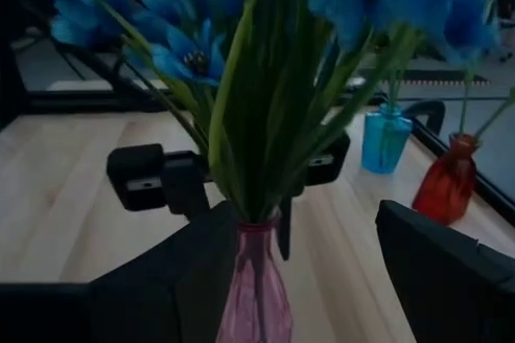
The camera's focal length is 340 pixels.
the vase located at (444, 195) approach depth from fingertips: 10.9 inches
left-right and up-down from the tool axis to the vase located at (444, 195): Right: 7.5 inches, then down: 5.3 inches
